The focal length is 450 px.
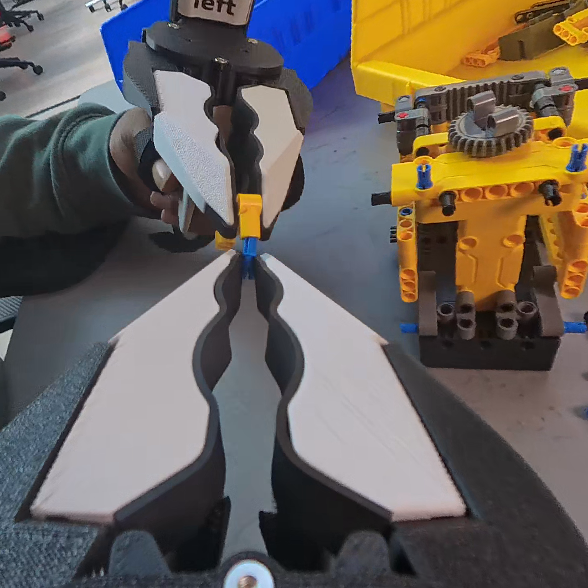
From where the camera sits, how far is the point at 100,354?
0.088 m

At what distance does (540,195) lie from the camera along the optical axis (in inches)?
6.60

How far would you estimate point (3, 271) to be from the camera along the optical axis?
35.3 cm

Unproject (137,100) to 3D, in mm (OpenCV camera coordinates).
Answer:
(-70, -85, 191)

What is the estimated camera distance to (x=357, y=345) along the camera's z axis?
0.316 feet

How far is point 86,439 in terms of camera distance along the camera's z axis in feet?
0.231

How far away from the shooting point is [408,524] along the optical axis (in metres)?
0.064

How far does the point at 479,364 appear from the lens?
22.2 centimetres

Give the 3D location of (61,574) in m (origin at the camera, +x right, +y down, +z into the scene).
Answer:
(-0.029, 0.035, 0.053)

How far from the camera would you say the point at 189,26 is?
23.9 centimetres

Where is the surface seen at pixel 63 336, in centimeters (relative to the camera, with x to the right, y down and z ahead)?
(-16.8, 3.1, 30.5)

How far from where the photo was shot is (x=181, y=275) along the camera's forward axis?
32.3 centimetres
